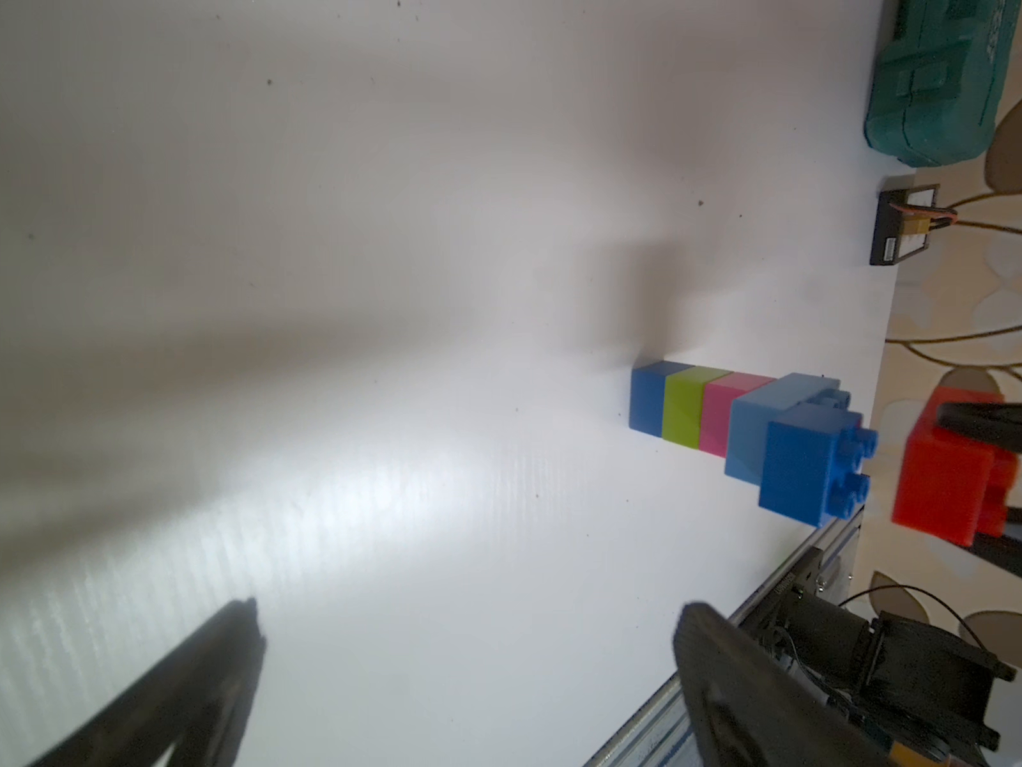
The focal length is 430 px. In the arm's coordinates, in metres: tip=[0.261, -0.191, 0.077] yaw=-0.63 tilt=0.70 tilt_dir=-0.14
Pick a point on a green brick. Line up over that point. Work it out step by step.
Green brick: pixel (685, 385)
Spot straight below the gripper: (355, 512)
Gap right in the picture ≈ 0.152 m
Gap up in the picture ≈ 0.029 m
Picture right, in the arm's axes = (cos(yaw), sin(yaw)) = (cos(-0.63), sin(-0.63)) = (0.808, -0.589)
Picture up, in the arm's axes = (-sin(yaw), cos(yaw)) = (0.589, 0.808)
Move = gap right · picture right + gap up · picture up = 0.152 · (0.808, -0.589) + 0.029 · (0.589, 0.808) = (0.140, -0.066) m
Target = tip + move = (0.261, -0.191) + (0.140, -0.066) = (0.401, -0.257) m
Length of the move = √(0.140² + (-0.066)²) = 0.155 m
Already lined up (within 0.02 m)? 0.155 ≥ 0.02, so no
